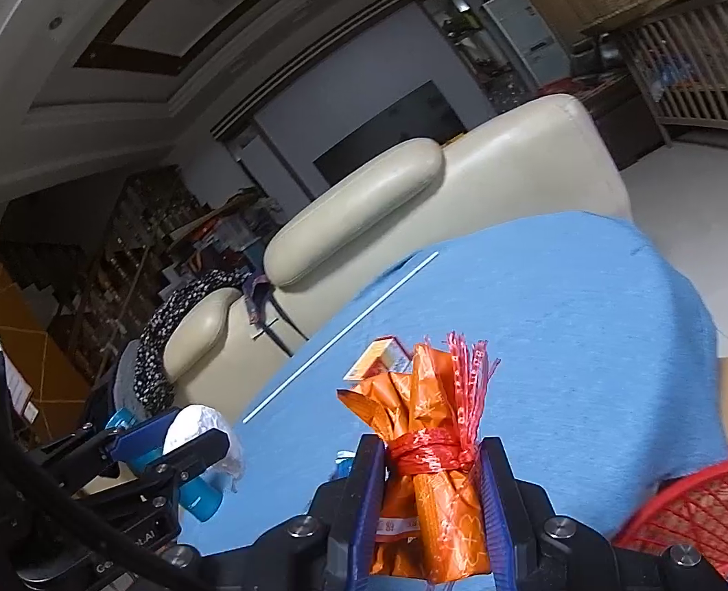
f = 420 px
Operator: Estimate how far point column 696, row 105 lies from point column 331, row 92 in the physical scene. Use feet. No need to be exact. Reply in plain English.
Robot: Point column 331, row 92 and point column 696, row 105 sit about 13 ft from each other.
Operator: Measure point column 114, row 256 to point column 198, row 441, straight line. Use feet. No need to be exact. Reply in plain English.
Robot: The straight-line distance between point column 114, row 256 and point column 198, row 441 is 13 ft.
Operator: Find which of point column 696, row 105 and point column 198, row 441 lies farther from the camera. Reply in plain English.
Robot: Of point column 696, row 105 and point column 198, row 441, the one with the larger depth is point column 696, row 105.
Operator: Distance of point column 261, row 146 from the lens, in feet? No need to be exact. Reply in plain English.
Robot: Measured from the camera, point column 261, row 146 is 16 ft away.
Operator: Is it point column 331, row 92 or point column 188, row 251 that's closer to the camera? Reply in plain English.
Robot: Between point column 331, row 92 and point column 188, row 251, the one more in the foreground is point column 188, row 251.
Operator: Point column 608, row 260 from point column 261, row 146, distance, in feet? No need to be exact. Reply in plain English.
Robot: The distance from point column 608, row 260 to point column 261, row 146 is 17 ft.
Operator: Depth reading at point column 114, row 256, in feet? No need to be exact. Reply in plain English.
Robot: The range from the camera to point column 114, row 256 is 11 ft.
